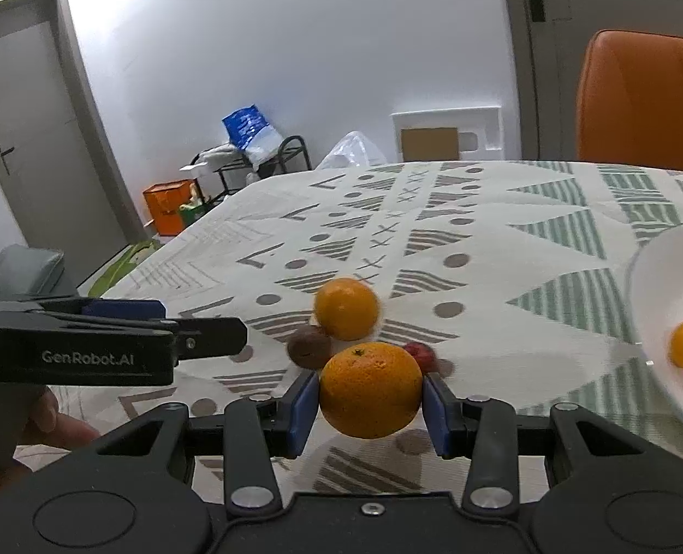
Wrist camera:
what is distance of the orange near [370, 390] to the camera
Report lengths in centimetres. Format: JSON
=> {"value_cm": 12.7}
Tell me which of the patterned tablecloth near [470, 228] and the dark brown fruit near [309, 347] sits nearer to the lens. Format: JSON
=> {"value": "dark brown fruit"}
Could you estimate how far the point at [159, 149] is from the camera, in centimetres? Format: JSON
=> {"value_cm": 234.6}
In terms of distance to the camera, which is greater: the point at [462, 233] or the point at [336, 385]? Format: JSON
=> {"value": "point at [462, 233]"}
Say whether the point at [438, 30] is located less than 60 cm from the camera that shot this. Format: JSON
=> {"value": false}
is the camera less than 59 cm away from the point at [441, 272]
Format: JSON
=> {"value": true}
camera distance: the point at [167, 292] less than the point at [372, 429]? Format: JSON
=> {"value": false}
